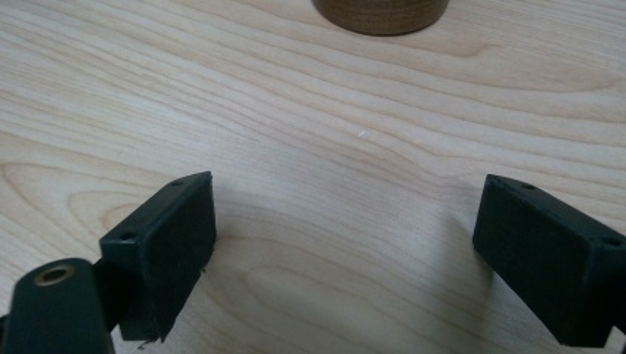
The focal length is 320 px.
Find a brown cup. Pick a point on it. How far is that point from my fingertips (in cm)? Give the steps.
Where the fingertips would meet: pixel (337, 201), depth ≈ 11.2 cm
Brown cup: pixel (378, 18), depth ≈ 13.5 cm
Forward = object depth − fingertip depth = 13.5 − 11.2 = 2.3 cm
Right of the fingertips ≈ 1.9 cm
Down from the fingertips ≈ -7.6 cm
Straight-line distance = √(forward² + right² + down²) = √(2.3² + 1.9² + (-7.6)²) = 8.2 cm
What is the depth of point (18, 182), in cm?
10.9
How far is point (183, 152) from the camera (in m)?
0.115
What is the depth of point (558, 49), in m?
0.138
